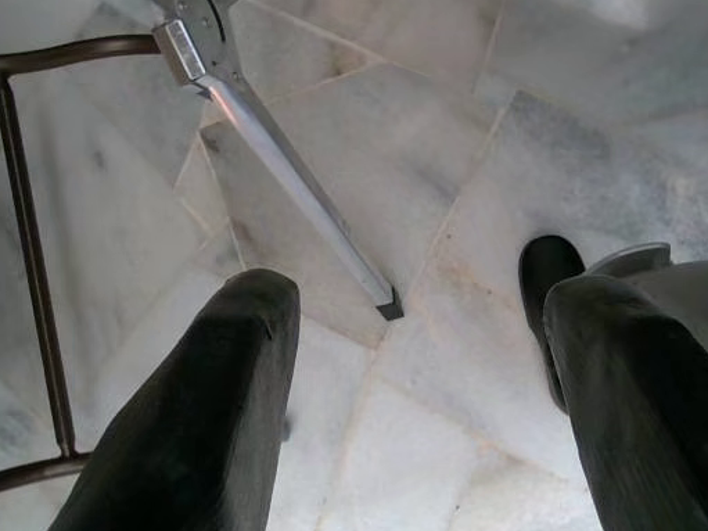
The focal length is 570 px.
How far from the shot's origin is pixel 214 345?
7.1 centimetres

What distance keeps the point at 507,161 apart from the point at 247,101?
32.6 cm

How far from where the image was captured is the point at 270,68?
25.40 inches

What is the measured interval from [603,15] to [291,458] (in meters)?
0.596

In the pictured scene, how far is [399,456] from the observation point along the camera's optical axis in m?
0.639

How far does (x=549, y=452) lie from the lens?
0.596 meters

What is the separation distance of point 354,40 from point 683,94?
34.9 centimetres

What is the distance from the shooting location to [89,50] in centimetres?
58.7

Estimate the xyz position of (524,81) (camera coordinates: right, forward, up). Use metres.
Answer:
(0.180, 0.579, 0.194)

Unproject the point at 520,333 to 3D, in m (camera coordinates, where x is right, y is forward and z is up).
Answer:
(0.180, 0.597, -0.073)

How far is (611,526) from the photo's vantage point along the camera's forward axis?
0.252ft

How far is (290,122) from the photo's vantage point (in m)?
0.644

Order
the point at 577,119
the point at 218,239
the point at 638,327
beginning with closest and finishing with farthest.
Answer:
the point at 638,327
the point at 577,119
the point at 218,239

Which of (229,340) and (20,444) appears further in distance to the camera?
(20,444)

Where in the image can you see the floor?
(547, 149)

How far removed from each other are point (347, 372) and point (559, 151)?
336 mm

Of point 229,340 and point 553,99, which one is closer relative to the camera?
point 229,340

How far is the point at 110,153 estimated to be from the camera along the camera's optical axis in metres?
0.704
